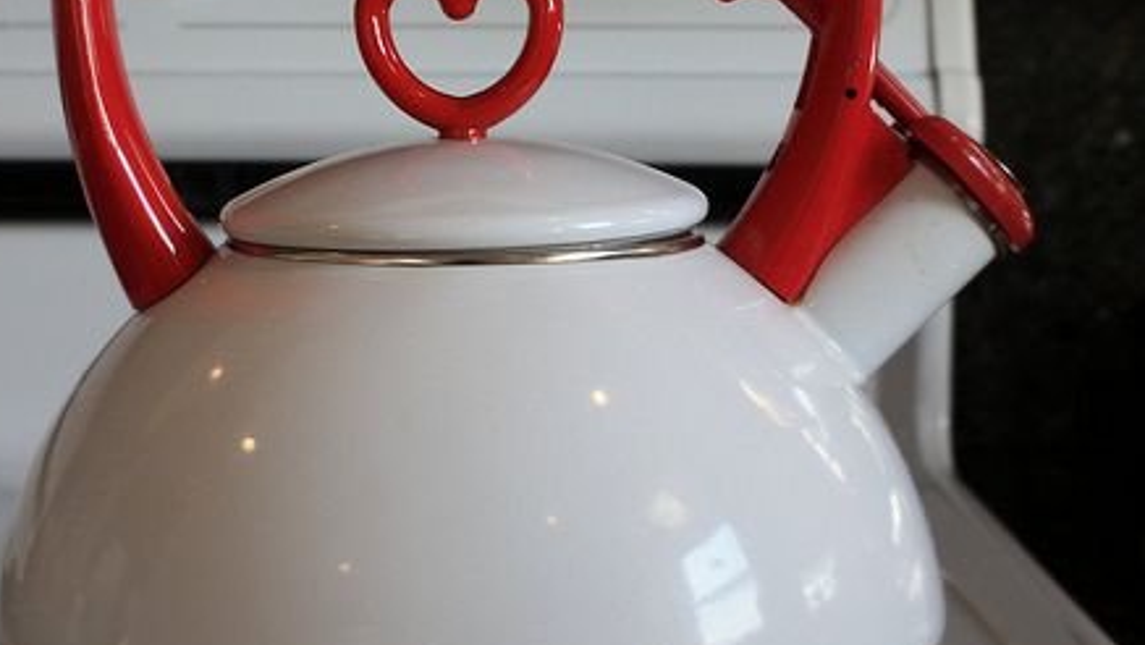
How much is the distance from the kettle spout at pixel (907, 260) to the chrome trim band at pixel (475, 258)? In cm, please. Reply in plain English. In the real scene, the kettle spout at pixel (907, 260) and the chrome trim band at pixel (475, 258) are separated by 11.3 cm, point to point.
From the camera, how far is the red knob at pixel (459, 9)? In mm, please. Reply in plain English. The depth of the red knob at pixel (459, 9) is 722 mm.
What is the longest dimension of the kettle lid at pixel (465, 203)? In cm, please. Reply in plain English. The longest measurement of the kettle lid at pixel (465, 203) is around 10.9 cm.
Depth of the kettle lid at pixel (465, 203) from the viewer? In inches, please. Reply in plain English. The z-distance from the camera to the kettle lid at pixel (465, 203) is 27.2 in.
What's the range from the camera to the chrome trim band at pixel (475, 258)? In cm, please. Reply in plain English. Seen from the camera, the chrome trim band at pixel (475, 258) lies at a depth of 68.9 cm.
